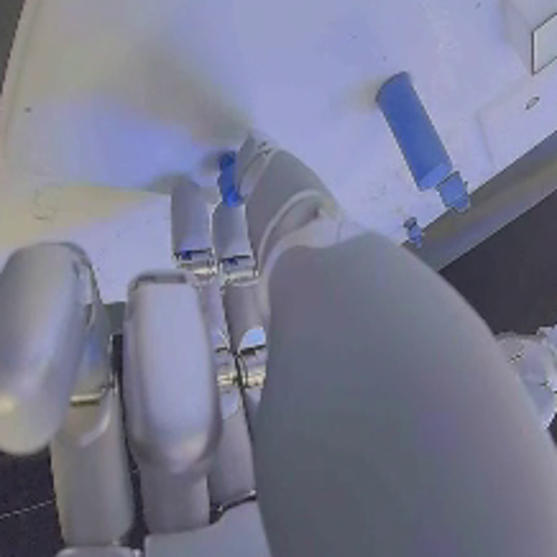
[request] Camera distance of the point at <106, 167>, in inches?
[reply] About 4.9 inches from the camera.
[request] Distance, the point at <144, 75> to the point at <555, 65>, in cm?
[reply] Straight line: 23.7 centimeters.
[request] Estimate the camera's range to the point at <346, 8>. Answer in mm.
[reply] 105 millimeters, roughly.
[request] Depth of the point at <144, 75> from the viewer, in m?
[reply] Roughly 0.099 meters.
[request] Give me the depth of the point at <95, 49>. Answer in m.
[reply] Around 0.084 meters.
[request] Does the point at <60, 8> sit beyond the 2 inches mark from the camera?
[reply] Yes
